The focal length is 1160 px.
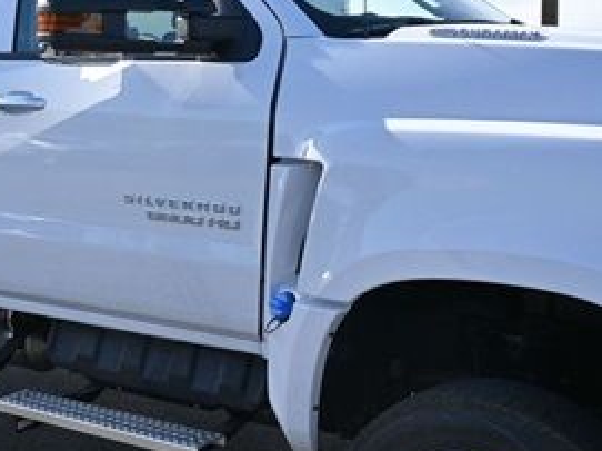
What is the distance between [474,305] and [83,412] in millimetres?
1387

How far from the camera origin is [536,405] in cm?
293

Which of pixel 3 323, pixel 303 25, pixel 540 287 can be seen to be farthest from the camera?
pixel 3 323

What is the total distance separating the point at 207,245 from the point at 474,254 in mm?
902

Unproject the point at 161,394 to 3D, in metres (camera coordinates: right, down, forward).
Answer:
(-0.47, 0.56, 3.84)

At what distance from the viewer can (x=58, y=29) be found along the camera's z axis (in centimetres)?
332

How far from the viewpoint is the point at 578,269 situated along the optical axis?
112 inches

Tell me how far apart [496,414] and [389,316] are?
23.3 inches

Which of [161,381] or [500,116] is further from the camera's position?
[161,381]

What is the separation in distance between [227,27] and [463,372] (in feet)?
4.06

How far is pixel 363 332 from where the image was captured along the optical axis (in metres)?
3.42

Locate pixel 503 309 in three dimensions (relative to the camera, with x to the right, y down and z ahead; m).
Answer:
(0.55, 0.23, 3.29)

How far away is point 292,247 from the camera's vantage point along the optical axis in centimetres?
335

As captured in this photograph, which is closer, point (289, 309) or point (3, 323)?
point (289, 309)

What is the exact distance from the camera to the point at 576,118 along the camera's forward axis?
9.58 feet

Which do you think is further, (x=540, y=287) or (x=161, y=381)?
(x=161, y=381)

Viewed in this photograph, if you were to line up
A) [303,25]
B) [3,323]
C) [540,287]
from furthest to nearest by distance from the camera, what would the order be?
[3,323]
[303,25]
[540,287]

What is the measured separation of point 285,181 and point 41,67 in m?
1.09

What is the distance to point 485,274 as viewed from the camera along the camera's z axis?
2.97 m

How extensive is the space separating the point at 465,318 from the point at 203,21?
1.15m

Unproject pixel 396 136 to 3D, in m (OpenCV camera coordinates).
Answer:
(0.25, -0.23, 3.11)

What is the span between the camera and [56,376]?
577 centimetres

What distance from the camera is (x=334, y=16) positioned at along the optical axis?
11.7ft
